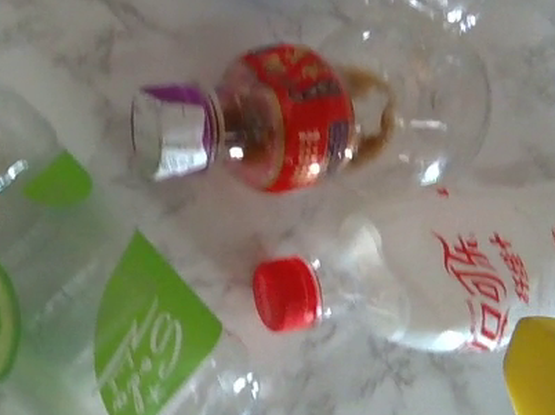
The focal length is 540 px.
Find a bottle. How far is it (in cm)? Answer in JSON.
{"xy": [443, 266], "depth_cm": 23.6}
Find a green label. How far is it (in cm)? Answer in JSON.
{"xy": [158, 331], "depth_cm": 14.7}
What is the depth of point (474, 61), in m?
0.31
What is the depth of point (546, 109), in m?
0.34
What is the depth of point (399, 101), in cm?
27.3
